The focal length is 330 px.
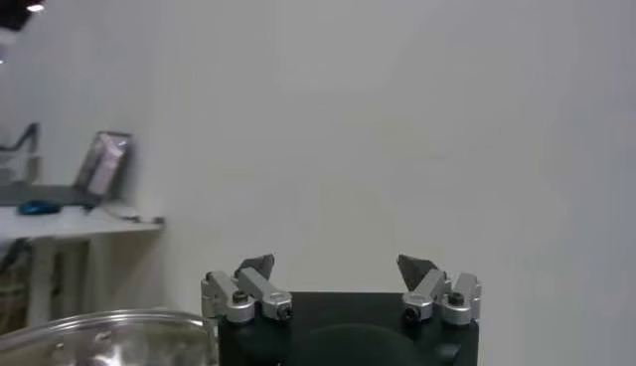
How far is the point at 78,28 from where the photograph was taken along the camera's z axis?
54.77 inches

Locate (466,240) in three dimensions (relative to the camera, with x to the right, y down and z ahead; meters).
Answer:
(0.184, 0.067, 0.416)

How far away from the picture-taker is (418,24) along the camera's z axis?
47.4 cm

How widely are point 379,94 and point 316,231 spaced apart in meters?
0.25

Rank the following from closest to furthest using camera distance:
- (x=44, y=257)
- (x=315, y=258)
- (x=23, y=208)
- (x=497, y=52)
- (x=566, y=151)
(x=566, y=151) < (x=497, y=52) < (x=315, y=258) < (x=23, y=208) < (x=44, y=257)

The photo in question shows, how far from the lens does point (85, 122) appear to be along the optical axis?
1332mm

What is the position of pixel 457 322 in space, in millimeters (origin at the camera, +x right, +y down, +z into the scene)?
(61, 61, 147)

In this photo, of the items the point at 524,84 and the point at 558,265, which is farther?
the point at 524,84

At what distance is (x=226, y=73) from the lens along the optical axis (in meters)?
0.80

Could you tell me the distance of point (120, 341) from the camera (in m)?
0.38

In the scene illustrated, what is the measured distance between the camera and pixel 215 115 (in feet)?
2.69

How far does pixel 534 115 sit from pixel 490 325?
0.825 ft

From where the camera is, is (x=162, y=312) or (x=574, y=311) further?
(x=162, y=312)

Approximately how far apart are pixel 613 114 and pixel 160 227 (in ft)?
3.33

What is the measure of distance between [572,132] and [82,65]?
65.86 inches

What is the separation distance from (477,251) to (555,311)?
0.10 m

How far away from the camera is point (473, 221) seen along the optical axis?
1.351 feet

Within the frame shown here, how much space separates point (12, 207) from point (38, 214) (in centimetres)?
12.7

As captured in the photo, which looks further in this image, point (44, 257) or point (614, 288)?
point (44, 257)

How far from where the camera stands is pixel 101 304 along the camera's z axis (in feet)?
4.27

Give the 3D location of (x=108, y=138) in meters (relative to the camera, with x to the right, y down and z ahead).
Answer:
(-0.759, -0.171, 1.165)

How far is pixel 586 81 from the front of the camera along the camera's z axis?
13.67 inches

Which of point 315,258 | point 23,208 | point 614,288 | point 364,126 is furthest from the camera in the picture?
point 23,208
